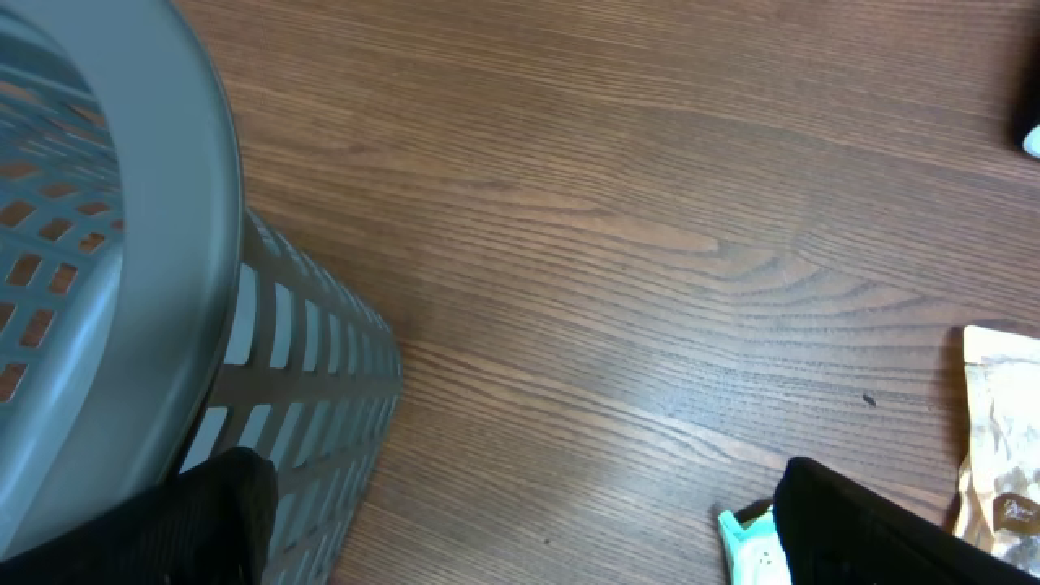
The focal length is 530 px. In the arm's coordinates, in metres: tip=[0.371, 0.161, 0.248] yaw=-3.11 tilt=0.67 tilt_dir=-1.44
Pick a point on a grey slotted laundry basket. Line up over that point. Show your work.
Grey slotted laundry basket: at (179, 324)
Going straight down, the gripper lands at: (551, 425)
Gap right in the picture ≈ -0.049 m
Gap up in the picture ≈ 0.026 m
Picture right, in the arm's axes = (cos(yaw), sin(yaw)) = (cos(-3.11), sin(-3.11)) = (-1.000, -0.032)
Picture up, in the arm's axes = (-sin(yaw), cos(yaw)) = (0.032, -1.000)
Move = gap right · picture right + gap up · picture up = -0.049 · (-1.000, -0.032) + 0.026 · (0.032, -1.000) = (0.050, -0.024) m
Target = tip + move = (0.371, 0.161) + (0.050, -0.024) = (0.421, 0.137) m
Distance to move = √(0.050² + (-0.024)²) = 0.055 m
Lined up already (within 0.02 m)? 0.055 ≥ 0.02, so no
